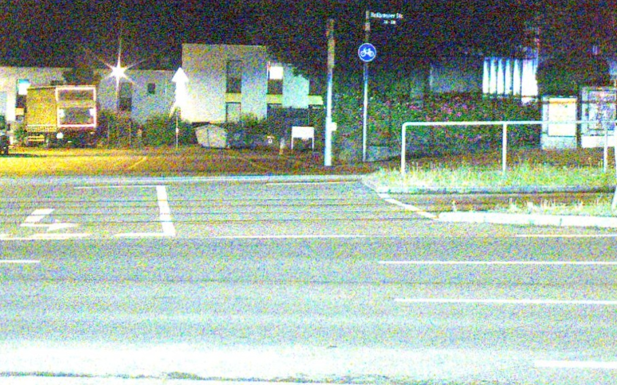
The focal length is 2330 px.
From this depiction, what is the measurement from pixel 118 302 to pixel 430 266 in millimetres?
4139

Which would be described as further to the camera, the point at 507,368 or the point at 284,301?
the point at 284,301

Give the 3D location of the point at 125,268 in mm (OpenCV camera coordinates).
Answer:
(-1563, 648, 19879)

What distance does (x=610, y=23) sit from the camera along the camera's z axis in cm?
5158

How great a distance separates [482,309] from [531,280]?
7.76 feet

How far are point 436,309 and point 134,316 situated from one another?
2.24 m

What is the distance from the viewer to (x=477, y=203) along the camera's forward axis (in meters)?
30.2

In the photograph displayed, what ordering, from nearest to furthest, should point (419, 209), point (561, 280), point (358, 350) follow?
point (358, 350) < point (561, 280) < point (419, 209)

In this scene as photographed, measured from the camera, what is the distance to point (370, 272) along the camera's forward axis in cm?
1940

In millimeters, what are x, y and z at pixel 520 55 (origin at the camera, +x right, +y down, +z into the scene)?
(6231, -3979, 68072)

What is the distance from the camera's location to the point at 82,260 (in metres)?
20.7

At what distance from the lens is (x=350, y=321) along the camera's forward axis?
15917mm

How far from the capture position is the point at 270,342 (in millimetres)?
14600

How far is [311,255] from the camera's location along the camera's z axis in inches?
833

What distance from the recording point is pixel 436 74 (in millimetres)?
60784

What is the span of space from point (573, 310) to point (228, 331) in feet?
9.46

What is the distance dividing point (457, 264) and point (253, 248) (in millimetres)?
2589

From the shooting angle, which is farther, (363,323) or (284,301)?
(284,301)

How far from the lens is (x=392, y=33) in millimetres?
58683

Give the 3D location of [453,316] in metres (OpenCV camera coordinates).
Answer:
(1.01, 0.85, 16.18)

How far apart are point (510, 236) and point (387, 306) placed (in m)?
6.94

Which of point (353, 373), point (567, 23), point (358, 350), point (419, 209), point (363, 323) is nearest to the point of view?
point (353, 373)

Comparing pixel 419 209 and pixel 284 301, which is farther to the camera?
pixel 419 209
